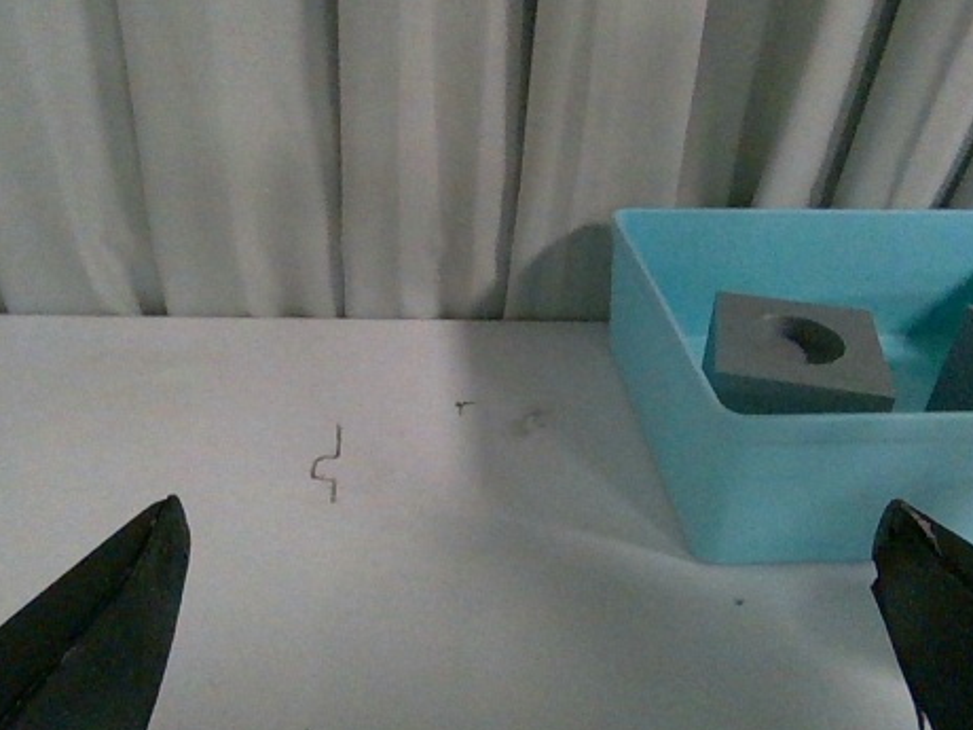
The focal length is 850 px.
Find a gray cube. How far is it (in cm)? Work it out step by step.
Location: (783, 356)
Edges: (707, 349), (889, 372)
Size in pixels = sqrt((889 - 707)**2 + (372 - 349)**2) = 183 px
Physical size ~ 9.4 cm
Depth = focal length * physical size / size in pixels = 850 * 9.4 / 183 = 43.7 cm
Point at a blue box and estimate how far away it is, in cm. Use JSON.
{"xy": [764, 487], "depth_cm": 39.8}
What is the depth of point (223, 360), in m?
0.592
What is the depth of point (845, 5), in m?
0.509
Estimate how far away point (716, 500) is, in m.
0.410
